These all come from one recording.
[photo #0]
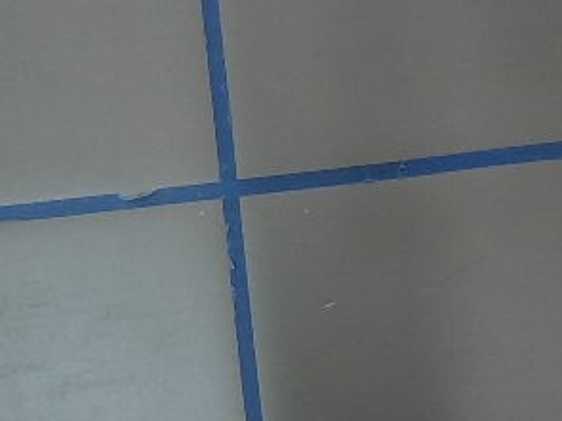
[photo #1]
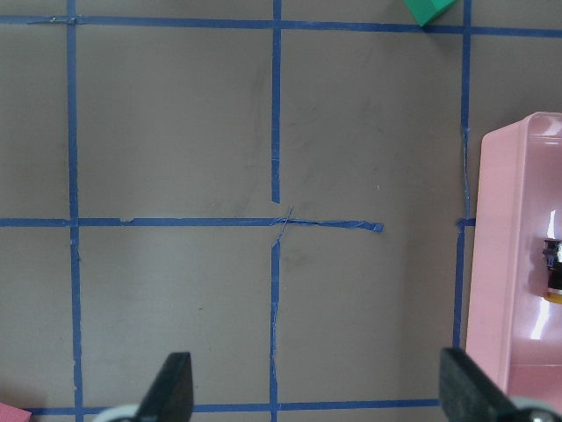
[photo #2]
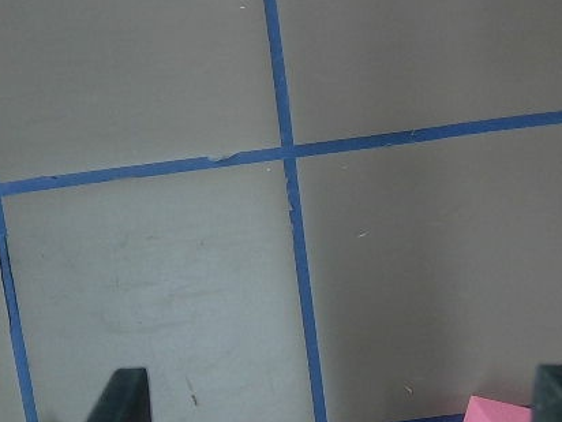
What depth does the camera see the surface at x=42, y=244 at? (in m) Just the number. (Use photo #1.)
0.490
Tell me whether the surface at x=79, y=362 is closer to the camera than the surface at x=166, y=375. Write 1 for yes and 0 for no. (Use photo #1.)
0
